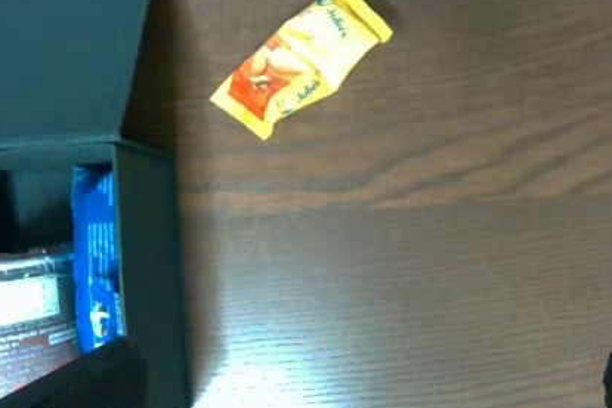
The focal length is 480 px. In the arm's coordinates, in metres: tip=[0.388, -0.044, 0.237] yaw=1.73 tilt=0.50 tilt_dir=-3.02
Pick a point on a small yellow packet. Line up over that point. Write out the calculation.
Small yellow packet: pixel (293, 73)
Where the gripper would land: (365, 270)
Gap right in the image: about -0.049 m
Gap up in the image: about 0.132 m
Image right, in the arm's axes = (cos(yaw), sin(yaw)) = (cos(1.73), sin(1.73)) = (-0.159, 0.987)
Image up, in the arm's axes = (-sin(yaw), cos(yaw)) = (-0.987, -0.159)
Move = gap right * image right + gap up * image up = -0.049 * (-0.159, 0.987) + 0.132 * (-0.987, -0.159) = (-0.122, -0.069) m
New position = tip + move = (0.388, -0.044) + (-0.122, -0.069) = (0.266, -0.113) m
Length of the move = sqrt((-0.122)^2 + (-0.069)^2) = 0.140 m
Lined up before the move (within 0.02 m)? 0.140 >= 0.02, so no
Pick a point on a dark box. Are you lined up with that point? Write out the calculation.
Dark box: pixel (24, 5)
Where the gripper would land: (365, 270)
Gap right in the image: about -0.225 m
Gap up in the image: about 0.175 m
Image right, in the arm's axes = (cos(yaw), sin(yaw)) = (cos(1.73), sin(1.73)) = (-0.159, 0.987)
Image up, in the arm's axes = (-sin(yaw), cos(yaw)) = (-0.987, -0.159)
Move = gap right * image right + gap up * image up = -0.225 * (-0.159, 0.987) + 0.175 * (-0.987, -0.159) = (-0.137, -0.250) m
New position = tip + move = (0.388, -0.044) + (-0.137, -0.250) = (0.251, -0.294) m
Length of the move = sqrt((-0.137)^2 + (-0.250)^2) = 0.285 m
Lined up (within 0.02 m)? 0.285 >= 0.02, so no
